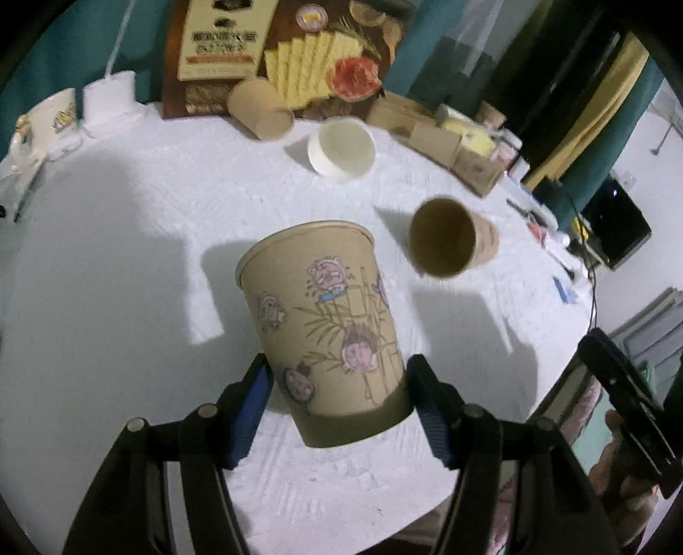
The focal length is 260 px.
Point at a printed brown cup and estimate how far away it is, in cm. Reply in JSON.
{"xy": [311, 286], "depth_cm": 9.0}
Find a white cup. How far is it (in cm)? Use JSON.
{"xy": [342, 147], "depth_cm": 24.9}
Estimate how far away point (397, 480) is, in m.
0.131
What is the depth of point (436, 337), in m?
0.201
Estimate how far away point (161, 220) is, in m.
0.171
